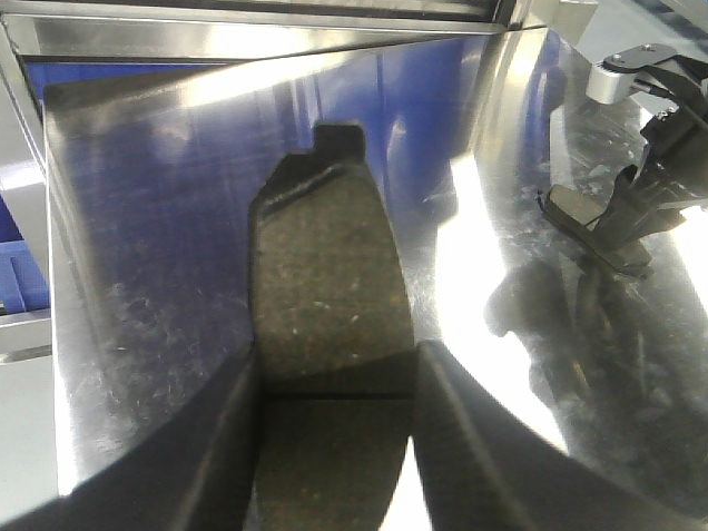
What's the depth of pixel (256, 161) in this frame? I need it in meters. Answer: 0.494 metres
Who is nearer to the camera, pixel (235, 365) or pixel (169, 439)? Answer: pixel (169, 439)
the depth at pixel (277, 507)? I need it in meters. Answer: 0.117 metres
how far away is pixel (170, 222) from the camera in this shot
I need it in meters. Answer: 0.437 metres
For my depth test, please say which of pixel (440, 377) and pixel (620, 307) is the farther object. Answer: pixel (620, 307)
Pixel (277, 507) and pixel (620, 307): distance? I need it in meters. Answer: 0.384 metres
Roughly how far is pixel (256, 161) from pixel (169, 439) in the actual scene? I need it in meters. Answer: 0.436 metres
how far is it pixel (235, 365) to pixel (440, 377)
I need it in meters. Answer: 0.037 metres
